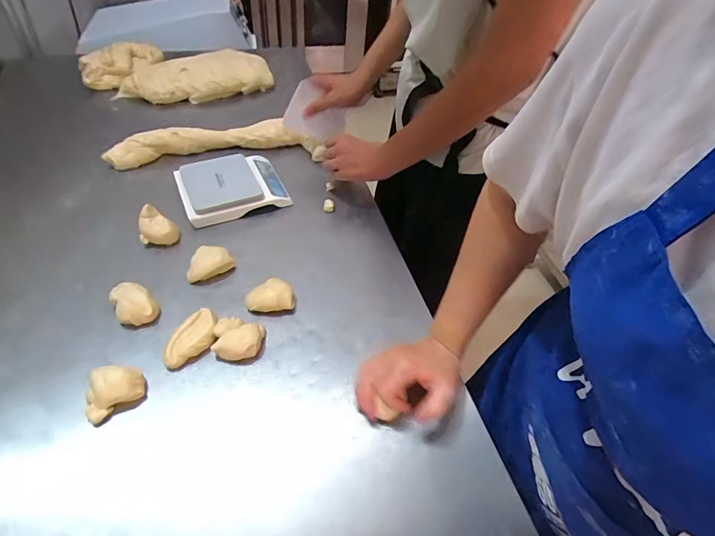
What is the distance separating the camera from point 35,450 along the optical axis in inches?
18.46

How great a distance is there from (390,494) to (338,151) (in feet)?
1.791

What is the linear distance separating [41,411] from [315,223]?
467 millimetres

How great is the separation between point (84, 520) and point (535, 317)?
56.4 centimetres

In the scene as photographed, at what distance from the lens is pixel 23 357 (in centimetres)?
53.2

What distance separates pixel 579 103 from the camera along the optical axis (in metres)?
0.253

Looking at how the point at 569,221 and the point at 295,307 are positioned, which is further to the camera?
the point at 295,307

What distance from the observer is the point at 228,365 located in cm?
54.3

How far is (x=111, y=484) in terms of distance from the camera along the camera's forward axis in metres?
0.444

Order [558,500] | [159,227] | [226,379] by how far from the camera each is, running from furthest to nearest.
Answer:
[159,227]
[226,379]
[558,500]

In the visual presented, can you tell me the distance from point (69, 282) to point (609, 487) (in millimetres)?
719

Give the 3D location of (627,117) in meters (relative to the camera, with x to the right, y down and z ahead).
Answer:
(0.146, -0.081, 0.218)

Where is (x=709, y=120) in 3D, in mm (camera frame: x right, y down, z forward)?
(166, -69, 190)

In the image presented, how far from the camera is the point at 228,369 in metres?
0.540

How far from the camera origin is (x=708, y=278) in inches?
7.86

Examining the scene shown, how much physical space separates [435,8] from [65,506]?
776 millimetres

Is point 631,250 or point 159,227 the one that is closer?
point 631,250

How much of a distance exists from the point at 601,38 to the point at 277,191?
605 millimetres

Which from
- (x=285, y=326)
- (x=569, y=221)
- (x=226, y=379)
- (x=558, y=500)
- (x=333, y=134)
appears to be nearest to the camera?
(x=569, y=221)

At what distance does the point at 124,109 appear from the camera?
3.129 feet

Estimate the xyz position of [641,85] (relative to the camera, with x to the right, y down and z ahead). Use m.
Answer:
(0.148, -0.095, 0.210)

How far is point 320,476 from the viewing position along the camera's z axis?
0.470 m

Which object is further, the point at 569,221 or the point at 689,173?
the point at 569,221
